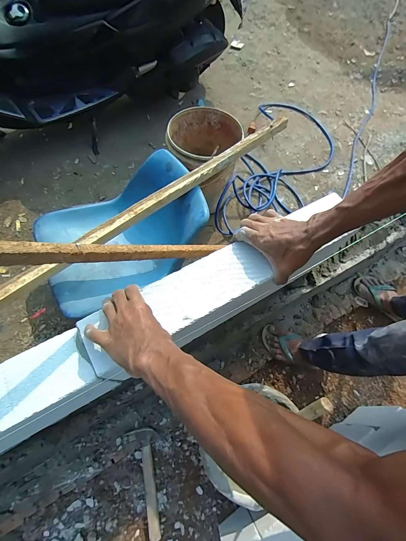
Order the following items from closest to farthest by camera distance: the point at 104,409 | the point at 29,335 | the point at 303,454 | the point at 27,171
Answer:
1. the point at 303,454
2. the point at 104,409
3. the point at 29,335
4. the point at 27,171

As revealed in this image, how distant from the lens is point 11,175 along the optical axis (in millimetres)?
1402

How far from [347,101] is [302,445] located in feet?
7.852

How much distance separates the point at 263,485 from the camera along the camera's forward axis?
18.4 centimetres

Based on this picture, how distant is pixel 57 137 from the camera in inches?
60.19

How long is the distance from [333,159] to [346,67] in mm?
1090

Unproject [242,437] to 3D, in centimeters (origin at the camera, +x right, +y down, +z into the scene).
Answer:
(3.1, 13.1, 20.7)

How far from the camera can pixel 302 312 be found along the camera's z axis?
1.059m

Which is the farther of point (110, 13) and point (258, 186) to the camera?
point (258, 186)

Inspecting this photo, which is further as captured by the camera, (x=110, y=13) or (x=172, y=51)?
(x=172, y=51)

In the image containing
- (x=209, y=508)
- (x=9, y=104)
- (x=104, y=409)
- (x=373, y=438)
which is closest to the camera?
(x=104, y=409)

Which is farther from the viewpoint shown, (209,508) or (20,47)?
(20,47)

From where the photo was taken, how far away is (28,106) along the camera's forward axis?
126.5 cm

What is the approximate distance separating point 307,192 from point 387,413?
1.106 meters

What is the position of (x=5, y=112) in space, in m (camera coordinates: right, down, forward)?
(-0.879, -0.704, 1.171)

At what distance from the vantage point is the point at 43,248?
1.030 ft

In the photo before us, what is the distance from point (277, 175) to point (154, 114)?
85.0 cm

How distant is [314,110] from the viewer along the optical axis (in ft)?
5.904

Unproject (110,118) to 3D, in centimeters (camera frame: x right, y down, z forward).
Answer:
(-52.6, -86.5, 150.2)

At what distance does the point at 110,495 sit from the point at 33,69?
1688 mm

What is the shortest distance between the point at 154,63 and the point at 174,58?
0.110m

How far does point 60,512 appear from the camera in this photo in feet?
2.579

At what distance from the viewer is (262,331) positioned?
3.296 ft
